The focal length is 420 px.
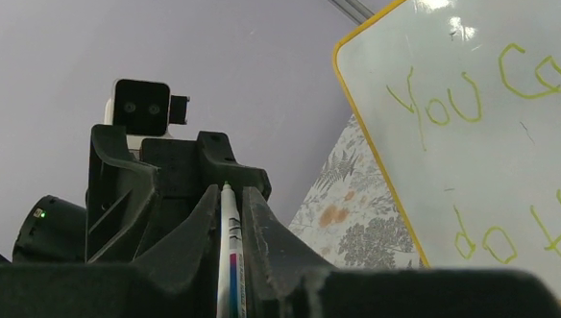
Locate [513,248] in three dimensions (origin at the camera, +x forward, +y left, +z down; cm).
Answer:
(36.2, -18.9, 7.3)

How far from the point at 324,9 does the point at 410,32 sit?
631 mm

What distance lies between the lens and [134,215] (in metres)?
0.187

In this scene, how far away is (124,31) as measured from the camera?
30.58 inches

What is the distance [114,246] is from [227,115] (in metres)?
0.682

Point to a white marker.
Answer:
(230, 266)

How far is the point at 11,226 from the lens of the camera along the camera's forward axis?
70.5 cm

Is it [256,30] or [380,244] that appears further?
[256,30]

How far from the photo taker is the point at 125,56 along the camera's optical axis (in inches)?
30.61

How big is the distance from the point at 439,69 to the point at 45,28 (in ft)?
2.295

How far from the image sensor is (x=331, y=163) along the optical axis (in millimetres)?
860

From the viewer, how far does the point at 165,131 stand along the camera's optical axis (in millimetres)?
309

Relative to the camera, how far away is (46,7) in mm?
724

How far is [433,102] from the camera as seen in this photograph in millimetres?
367

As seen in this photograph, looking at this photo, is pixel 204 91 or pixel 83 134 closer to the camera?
pixel 83 134

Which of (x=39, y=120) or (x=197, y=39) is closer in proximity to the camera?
(x=39, y=120)

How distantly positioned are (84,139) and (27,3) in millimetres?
273

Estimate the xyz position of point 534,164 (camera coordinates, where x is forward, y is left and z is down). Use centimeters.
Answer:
(32.1, -18.3, 0.4)
